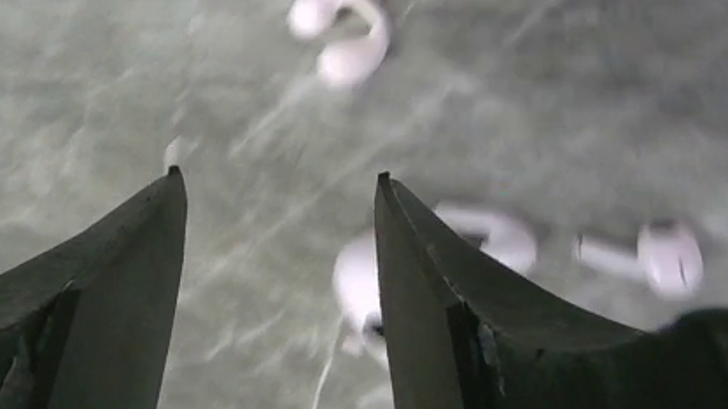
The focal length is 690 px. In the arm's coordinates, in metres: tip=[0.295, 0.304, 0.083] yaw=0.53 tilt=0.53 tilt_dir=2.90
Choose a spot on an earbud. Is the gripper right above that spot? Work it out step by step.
Earbud: at (667, 264)
Spot straight below the gripper: (365, 79)
Error right in the picture ≈ 0.086 m
Error up in the picture ≈ -0.034 m
Picture right, in the arm's axes = (cos(yaw), sin(yaw)) = (cos(0.53), sin(0.53)) = (0.863, 0.506)
Picture up, in the arm's axes = (-sin(yaw), cos(yaw)) = (-0.506, 0.863)
Move = error right · picture right + error up · picture up = 0.086 · (0.863, 0.506) + (-0.034) · (-0.506, 0.863) = (0.091, 0.014) m
Target = tip + move = (0.295, 0.304) + (0.091, 0.014) = (0.386, 0.318) m
Length of the move = √(0.091² + 0.014²) = 0.092 m
Lined up (within 0.02 m)? 0.092 ≥ 0.02, so no
